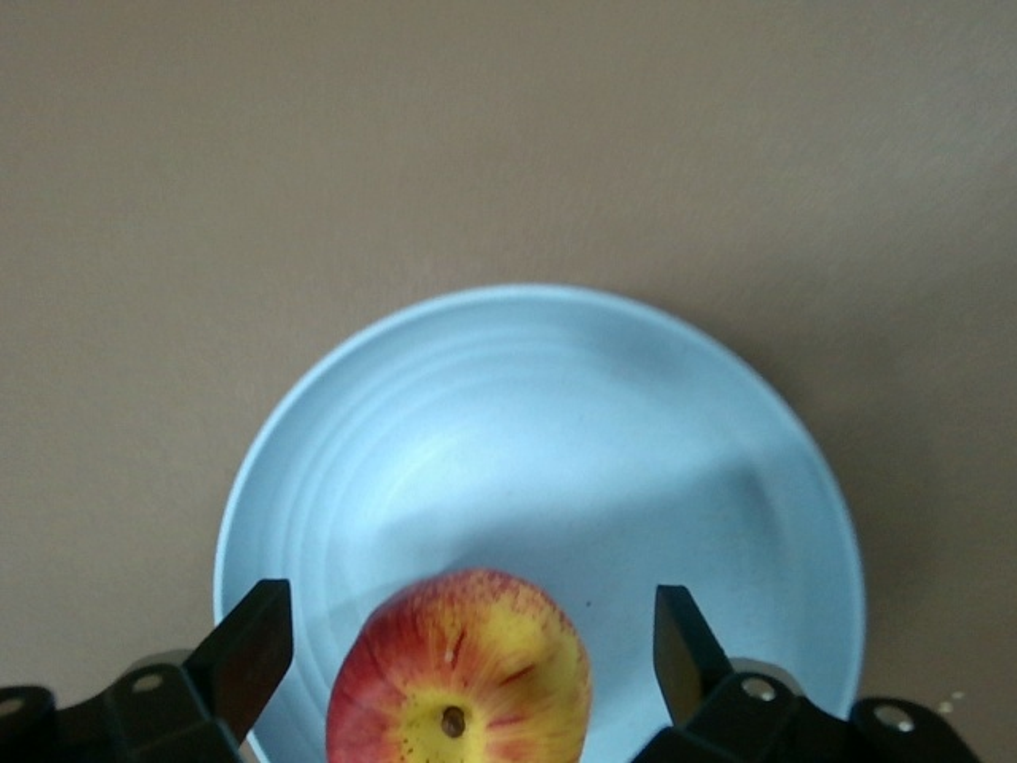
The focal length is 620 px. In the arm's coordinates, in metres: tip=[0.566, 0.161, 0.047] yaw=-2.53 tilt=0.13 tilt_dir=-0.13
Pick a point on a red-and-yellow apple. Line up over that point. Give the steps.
Red-and-yellow apple: at (467, 668)
Going straight down, the gripper lands at: (474, 621)
Offset right in the picture ≈ -0.001 m
Offset up in the picture ≈ -0.008 m
Picture right, in the arm's axes = (cos(yaw), sin(yaw)) = (cos(-2.53), sin(-2.53)) = (-0.819, -0.574)
Picture up, in the arm's axes = (-sin(yaw), cos(yaw)) = (0.574, -0.819)
Move = offset right × picture right + offset up × picture up = -0.001 × (-0.819, -0.574) + (-0.008) × (0.574, -0.819) = (-0.004, 0.007) m
Goal = tip + move = (0.566, 0.161) + (-0.004, 0.007) = (0.562, 0.168) m
Distance to move = √((-0.004)² + 0.007²) = 0.008 m
Lined up before the move (within 0.02 m)? 0.008 < 0.02, so yes
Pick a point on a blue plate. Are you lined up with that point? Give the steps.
Blue plate: at (556, 436)
Going straight down, the gripper lands at: (474, 621)
Offset right in the picture ≈ 0.021 m
Offset up in the picture ≈ 0.046 m
Picture right, in the arm's axes = (cos(yaw), sin(yaw)) = (cos(-2.53), sin(-2.53)) = (-0.819, -0.574)
Picture up, in the arm's axes = (-sin(yaw), cos(yaw)) = (0.574, -0.819)
Move = offset right × picture right + offset up × picture up = 0.021 × (-0.819, -0.574) + 0.046 × (0.574, -0.819) = (0.009, -0.050) m
Goal = tip + move = (0.566, 0.161) + (0.009, -0.050) = (0.575, 0.111) m
Distance to move = √(0.009² + (-0.050)²) = 0.051 m
Lined up (within 0.02 m)? 0.051 ≥ 0.02, so no
